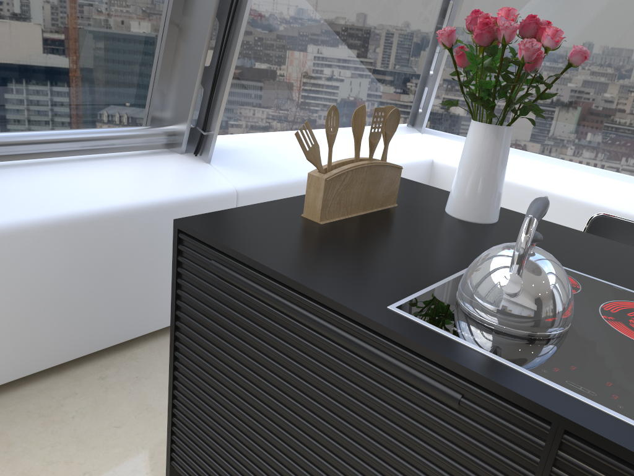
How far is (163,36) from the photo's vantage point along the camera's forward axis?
2350 millimetres

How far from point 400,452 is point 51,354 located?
151 cm

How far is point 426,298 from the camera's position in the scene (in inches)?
43.0

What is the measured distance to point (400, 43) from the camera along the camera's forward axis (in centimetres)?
358

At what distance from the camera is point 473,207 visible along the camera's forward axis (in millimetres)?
1609

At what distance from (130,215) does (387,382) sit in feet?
4.61

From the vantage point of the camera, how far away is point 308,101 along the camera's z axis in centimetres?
327

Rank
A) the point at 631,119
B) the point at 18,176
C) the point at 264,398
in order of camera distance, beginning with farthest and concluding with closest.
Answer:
the point at 631,119 → the point at 18,176 → the point at 264,398

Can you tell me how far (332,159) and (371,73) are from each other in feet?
2.68

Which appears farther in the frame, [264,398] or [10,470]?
[10,470]

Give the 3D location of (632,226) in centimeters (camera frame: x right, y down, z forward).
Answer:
(108, -4, 187)

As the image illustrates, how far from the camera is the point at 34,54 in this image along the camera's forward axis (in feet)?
6.67

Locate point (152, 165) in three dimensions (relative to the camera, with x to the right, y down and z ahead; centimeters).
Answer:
(-71, -31, 236)

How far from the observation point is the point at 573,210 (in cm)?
313

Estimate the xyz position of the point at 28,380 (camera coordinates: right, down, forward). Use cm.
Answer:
(-107, 53, 204)

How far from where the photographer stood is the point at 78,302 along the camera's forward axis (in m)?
2.03

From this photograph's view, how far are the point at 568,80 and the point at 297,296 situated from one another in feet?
9.73

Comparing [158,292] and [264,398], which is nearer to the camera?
[264,398]

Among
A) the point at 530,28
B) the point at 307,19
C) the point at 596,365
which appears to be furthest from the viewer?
the point at 307,19

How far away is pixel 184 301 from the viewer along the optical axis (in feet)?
4.60

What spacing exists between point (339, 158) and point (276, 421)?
209cm

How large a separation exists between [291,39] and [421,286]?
83.0 inches

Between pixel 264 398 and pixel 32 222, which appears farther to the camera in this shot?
pixel 32 222
